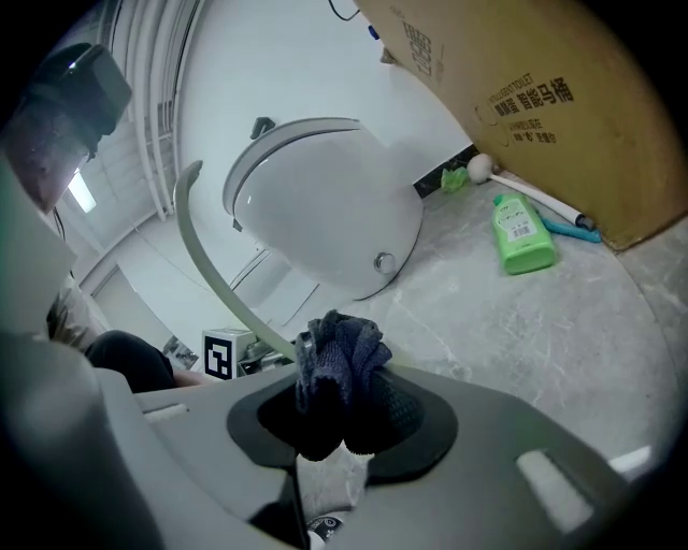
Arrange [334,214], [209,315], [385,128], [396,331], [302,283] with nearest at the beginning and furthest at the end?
[396,331], [334,214], [385,128], [302,283], [209,315]

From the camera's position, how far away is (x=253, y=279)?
0.918 meters

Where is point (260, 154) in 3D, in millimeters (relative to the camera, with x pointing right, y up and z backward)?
(-177, 263, -276)

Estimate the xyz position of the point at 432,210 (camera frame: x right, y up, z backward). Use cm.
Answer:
(37.4, 28.2, -60.4)

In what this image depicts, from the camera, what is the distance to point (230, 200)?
0.325 meters

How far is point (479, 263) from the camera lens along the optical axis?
0.246 metres

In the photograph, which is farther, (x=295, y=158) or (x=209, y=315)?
(x=209, y=315)

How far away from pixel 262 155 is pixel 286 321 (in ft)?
3.095

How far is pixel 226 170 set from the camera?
4.055 ft

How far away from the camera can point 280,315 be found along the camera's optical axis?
3.317 feet

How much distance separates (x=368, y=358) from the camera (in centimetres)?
8.5

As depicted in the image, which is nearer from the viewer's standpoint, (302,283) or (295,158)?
(295,158)

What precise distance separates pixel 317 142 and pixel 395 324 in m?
0.468

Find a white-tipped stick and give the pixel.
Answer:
(542, 198)

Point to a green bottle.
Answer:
(522,235)

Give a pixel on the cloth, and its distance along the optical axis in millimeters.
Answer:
[339,361], 79 millimeters

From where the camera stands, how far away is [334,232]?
370mm

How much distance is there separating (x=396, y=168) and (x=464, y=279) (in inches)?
22.61

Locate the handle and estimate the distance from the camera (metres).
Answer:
(214, 278), 0.114 metres

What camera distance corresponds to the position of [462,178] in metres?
0.521

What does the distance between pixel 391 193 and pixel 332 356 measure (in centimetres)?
53.5
